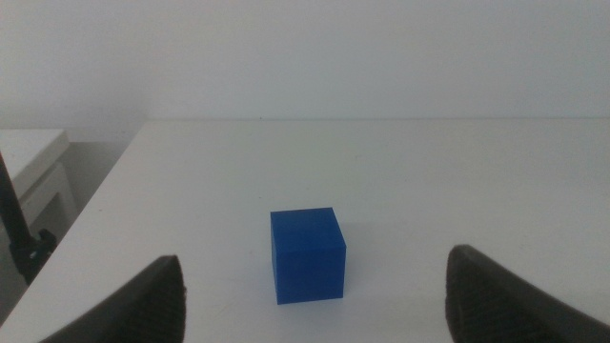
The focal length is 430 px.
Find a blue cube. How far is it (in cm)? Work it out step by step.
Pixel: (307, 254)
Edges: (305, 209), (313, 301)
Apparent size = sqrt((313 - 305)**2 + (301 - 209)**2) = 92 px
True size ~ 7.0 cm
Depth = focal length * true size / apparent size = 430 * 7.0 / 92 = 32.7 cm
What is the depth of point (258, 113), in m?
0.635
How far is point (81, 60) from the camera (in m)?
0.592
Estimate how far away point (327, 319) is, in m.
0.318
